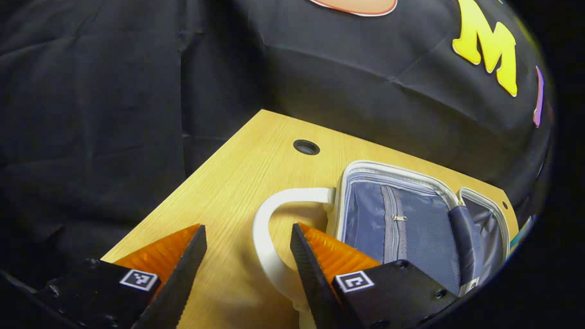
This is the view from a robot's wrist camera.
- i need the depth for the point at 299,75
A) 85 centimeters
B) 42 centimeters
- B
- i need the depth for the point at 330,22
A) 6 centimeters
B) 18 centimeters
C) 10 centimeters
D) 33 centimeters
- D
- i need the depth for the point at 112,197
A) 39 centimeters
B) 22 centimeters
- A
